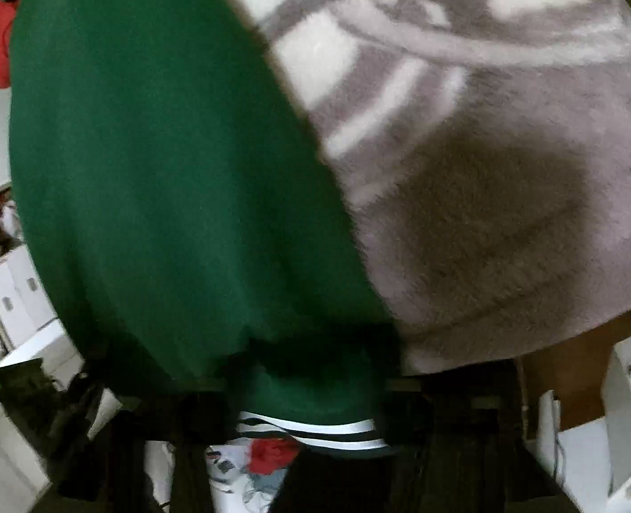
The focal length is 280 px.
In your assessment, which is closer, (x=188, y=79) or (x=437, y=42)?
(x=437, y=42)

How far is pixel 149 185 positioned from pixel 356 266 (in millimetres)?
154

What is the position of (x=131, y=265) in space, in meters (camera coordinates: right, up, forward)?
(-0.145, -0.006, 0.183)

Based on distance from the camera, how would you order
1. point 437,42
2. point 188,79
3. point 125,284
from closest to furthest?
point 437,42 < point 188,79 < point 125,284

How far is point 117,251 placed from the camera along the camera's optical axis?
0.595 ft

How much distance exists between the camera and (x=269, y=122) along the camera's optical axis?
14.6cm

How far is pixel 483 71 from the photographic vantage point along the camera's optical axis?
0.093 meters

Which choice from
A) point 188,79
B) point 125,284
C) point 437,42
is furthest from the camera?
point 125,284

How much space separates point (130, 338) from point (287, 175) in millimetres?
196

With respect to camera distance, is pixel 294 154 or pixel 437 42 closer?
pixel 437 42

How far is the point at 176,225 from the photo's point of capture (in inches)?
6.67

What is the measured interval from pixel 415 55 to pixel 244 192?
0.122 m

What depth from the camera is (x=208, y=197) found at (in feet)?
0.511

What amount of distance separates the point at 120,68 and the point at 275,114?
0.154 m

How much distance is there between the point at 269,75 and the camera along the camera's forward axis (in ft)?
0.450

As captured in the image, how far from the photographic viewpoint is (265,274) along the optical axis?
0.163 meters

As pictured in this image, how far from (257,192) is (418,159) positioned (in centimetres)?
9.0

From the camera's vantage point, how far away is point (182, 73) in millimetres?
136

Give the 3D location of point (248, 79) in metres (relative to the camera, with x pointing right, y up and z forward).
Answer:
(-0.040, 0.107, 0.138)

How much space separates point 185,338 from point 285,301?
0.098 meters

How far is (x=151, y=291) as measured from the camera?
0.614 ft

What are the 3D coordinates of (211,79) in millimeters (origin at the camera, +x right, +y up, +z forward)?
(-63, 111, 137)
